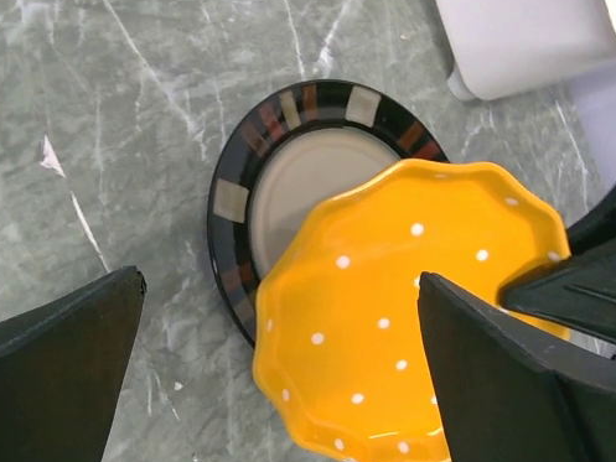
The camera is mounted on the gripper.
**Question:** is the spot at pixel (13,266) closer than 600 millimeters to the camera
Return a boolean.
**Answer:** true

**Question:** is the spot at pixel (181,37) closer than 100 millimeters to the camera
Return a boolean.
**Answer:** false

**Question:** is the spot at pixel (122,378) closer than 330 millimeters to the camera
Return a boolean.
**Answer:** true

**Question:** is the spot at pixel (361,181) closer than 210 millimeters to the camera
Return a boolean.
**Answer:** false

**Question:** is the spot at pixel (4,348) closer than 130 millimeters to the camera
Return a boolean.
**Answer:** true

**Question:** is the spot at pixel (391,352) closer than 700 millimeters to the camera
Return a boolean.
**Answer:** true

